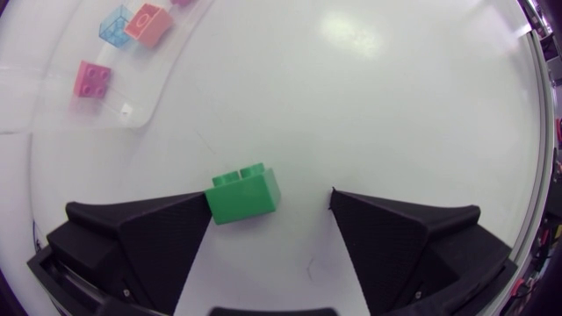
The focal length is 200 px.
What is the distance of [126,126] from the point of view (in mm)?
138

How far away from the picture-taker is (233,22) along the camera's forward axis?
13.0 centimetres

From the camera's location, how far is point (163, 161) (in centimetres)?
13.1

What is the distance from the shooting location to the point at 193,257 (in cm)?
7.8

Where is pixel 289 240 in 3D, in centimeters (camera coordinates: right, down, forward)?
(1.1, 6.3, 11.8)

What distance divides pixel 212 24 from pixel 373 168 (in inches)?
6.19

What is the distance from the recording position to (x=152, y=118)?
0.440 ft

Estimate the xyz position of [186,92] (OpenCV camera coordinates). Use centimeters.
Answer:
(-6.2, -3.7, 13.1)

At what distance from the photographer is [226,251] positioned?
12.3 centimetres

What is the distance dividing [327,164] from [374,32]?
10.3 centimetres

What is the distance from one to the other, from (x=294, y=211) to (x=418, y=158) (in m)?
0.092

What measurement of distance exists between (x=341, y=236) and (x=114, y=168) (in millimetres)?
194

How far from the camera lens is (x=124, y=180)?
0.447 feet

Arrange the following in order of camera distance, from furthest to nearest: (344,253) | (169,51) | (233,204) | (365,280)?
1. (169,51)
2. (344,253)
3. (233,204)
4. (365,280)

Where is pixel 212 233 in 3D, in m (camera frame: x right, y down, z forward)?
(-0.042, 0.063, 0.125)

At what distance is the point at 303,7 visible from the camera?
124 millimetres

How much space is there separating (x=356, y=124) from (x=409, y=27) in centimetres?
10.1

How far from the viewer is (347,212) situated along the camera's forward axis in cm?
8.5

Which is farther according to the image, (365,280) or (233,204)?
(233,204)

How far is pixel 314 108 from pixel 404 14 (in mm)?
121

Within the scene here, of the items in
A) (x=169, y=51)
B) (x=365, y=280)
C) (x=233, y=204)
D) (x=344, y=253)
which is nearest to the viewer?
(x=365, y=280)

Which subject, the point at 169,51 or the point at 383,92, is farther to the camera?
the point at 169,51
